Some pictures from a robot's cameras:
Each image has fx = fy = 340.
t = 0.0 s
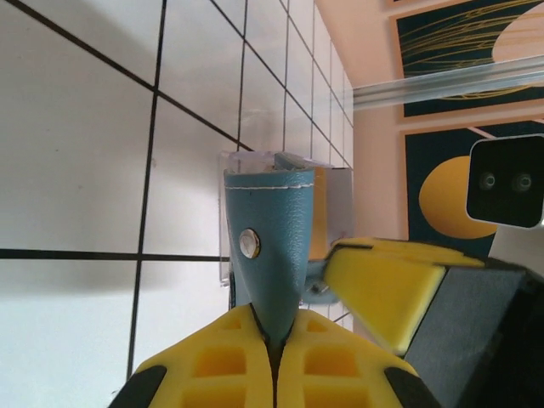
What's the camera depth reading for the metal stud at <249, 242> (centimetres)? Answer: about 7.4 centimetres
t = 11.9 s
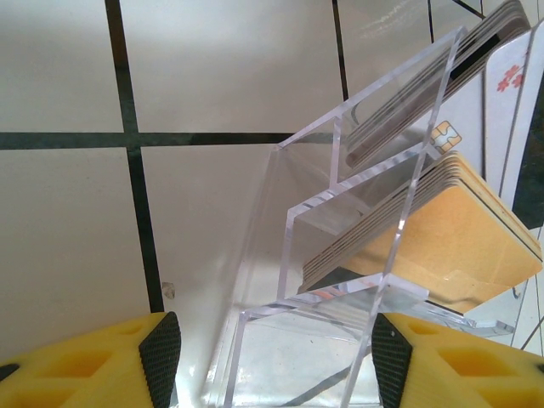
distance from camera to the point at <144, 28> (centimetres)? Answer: about 9.6 centimetres
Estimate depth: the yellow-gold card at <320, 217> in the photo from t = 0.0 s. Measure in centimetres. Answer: about 30.0 centimetres
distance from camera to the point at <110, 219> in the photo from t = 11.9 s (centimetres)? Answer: about 8.9 centimetres
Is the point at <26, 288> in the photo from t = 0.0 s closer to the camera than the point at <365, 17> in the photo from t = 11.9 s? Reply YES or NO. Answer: YES
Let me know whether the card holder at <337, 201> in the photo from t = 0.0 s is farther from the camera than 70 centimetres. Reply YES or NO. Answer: NO
